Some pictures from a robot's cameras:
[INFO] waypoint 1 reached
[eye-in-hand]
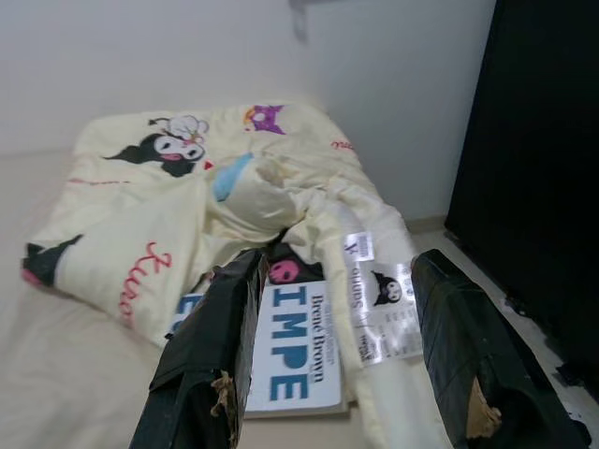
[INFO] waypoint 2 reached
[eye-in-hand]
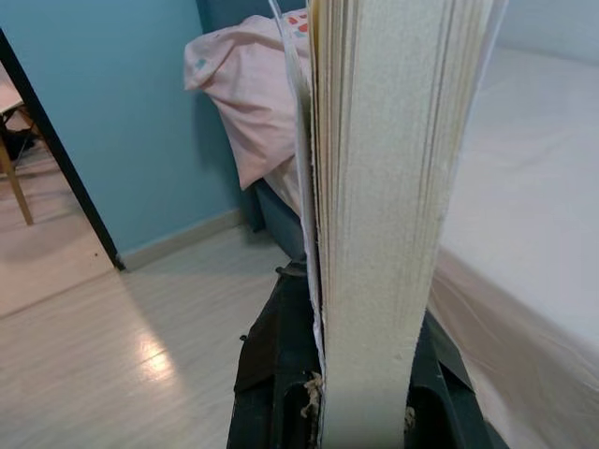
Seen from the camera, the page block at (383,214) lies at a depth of 57mm.
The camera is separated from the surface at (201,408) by 838mm.
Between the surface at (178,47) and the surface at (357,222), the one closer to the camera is the surface at (357,222).
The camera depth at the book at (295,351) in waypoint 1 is 406mm.
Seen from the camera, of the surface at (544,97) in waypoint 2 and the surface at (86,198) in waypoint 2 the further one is the surface at (86,198) in waypoint 2.
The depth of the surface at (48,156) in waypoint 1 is 918mm.
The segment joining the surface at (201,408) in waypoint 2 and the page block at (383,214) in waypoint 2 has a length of 915mm.
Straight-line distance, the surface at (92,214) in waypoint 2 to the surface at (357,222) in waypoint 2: 1158mm.
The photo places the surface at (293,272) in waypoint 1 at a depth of 475mm.
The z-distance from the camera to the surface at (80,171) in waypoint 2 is 980mm.
